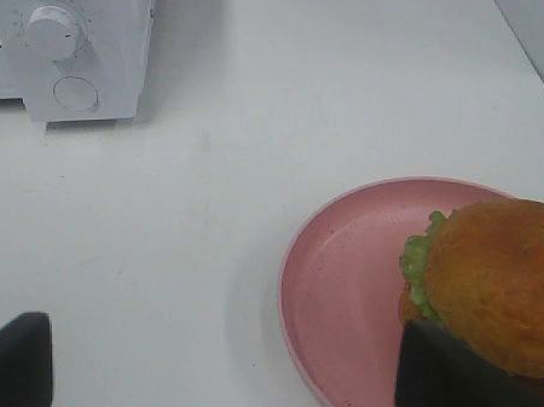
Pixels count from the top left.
what is distance of the burger at (521, 288) to the camera
I need it in cm. Digits only.
=> 30.4
Where along the depth axis is the pink plate at (337, 297), counting from the camera, in cm? Digits only.
=> 40.4
Need depth of the spot at (192, 319) from the camera. I need it in cm. Digits only.
=> 39.9
How far back from the lens is the spot at (381, 244), in cm? Digits only.
=> 43.2
depth of the spot at (464, 257)
I need it in cm. Digits only.
=> 32.5
From where this photo was taken, how far away is the spot at (353, 174), in cm? Digits only.
=> 48.1
